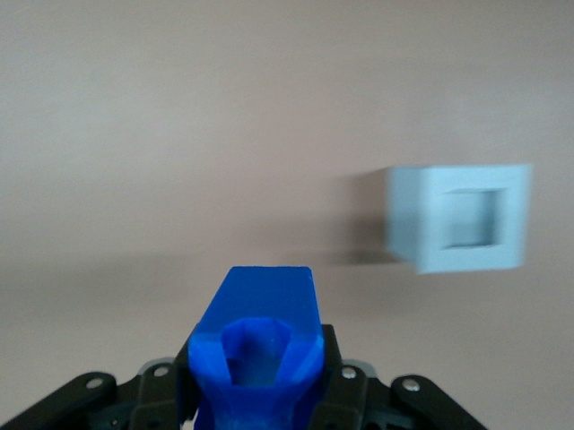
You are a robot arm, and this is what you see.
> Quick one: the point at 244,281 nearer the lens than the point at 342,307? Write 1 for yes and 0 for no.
1
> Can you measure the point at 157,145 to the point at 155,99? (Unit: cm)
It comes to 4.3 centimetres.
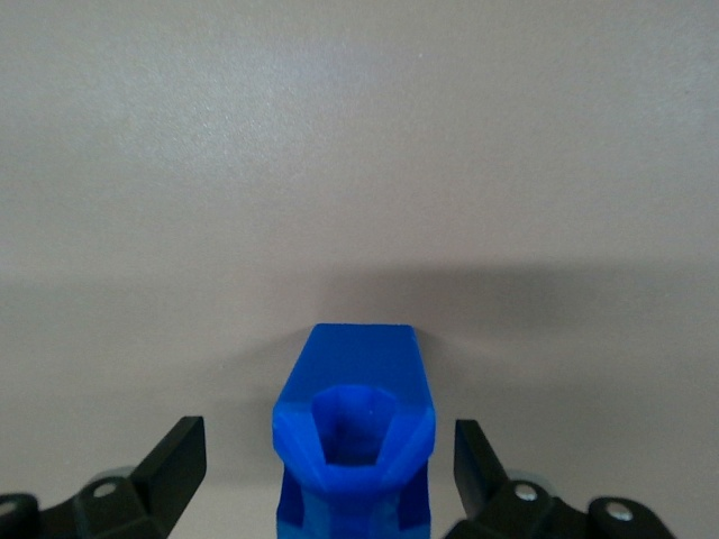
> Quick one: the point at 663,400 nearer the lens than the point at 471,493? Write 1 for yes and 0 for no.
0
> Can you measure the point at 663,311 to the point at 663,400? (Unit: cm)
It comes to 4.3 centimetres.
